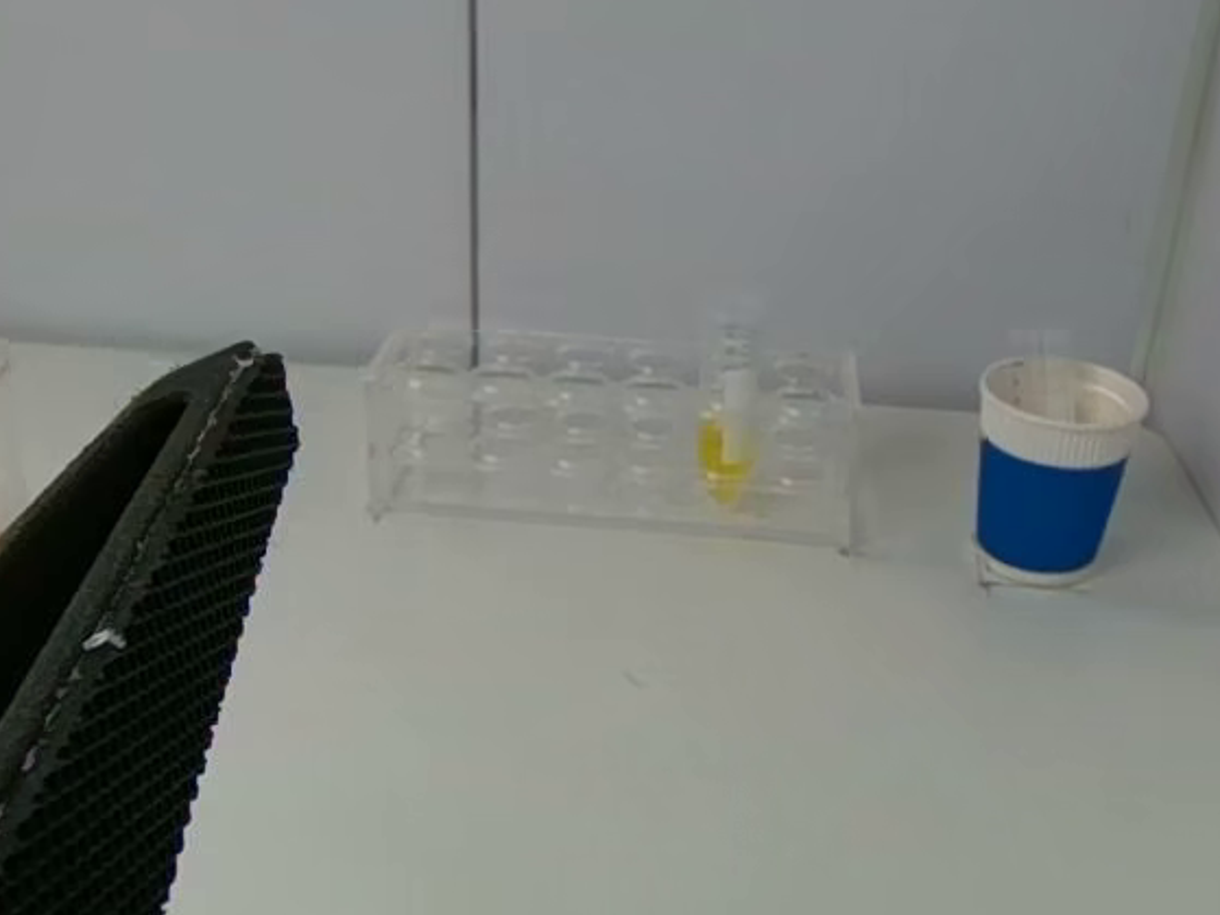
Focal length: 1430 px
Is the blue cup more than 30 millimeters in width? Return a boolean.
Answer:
true
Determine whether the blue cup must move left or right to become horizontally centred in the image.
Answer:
left
